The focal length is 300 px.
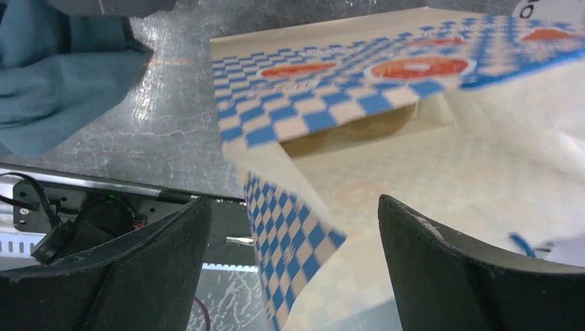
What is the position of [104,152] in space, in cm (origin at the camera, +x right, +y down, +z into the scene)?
(-23.3, -1.7, 35.8)

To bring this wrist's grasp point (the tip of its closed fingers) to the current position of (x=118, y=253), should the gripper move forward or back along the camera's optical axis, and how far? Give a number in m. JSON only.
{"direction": "back", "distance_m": 0.070}

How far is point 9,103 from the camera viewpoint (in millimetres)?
220

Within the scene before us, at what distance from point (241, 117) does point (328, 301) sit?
4.78 inches

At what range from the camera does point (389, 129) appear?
0.40 m

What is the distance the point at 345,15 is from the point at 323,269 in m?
0.30

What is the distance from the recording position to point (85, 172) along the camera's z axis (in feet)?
1.19

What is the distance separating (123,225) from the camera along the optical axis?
1.175ft

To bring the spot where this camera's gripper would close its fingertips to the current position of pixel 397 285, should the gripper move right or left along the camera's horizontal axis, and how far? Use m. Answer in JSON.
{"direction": "right", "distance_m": 0.042}

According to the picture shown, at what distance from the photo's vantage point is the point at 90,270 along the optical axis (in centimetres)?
6.4

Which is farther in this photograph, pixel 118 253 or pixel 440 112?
pixel 440 112

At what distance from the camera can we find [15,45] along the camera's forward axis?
0.22 m

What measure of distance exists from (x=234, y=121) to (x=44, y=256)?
256 mm

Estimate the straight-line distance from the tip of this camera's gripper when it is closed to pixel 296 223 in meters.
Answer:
0.04

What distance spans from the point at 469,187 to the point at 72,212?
44.7 centimetres

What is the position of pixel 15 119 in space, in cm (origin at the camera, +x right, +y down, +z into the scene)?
(-21.8, -3.6, 22.9)

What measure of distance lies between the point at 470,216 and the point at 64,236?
350 millimetres

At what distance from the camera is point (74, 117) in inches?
10.26

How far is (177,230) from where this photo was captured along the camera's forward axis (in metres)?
0.10

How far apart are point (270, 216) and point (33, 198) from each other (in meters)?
0.32

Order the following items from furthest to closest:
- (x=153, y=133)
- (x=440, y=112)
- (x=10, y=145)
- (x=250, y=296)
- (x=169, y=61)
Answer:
(x=250, y=296) > (x=440, y=112) > (x=153, y=133) > (x=169, y=61) > (x=10, y=145)

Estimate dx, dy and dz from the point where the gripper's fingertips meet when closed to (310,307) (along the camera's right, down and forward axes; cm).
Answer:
(1.0, 6.5, 2.6)

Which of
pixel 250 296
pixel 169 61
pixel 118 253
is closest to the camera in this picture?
pixel 118 253

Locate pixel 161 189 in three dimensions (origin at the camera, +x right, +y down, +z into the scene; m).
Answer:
(-0.182, 0.031, 0.397)

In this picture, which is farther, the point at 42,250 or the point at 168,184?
the point at 168,184

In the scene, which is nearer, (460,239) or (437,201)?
(460,239)

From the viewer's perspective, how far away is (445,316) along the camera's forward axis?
0.266ft
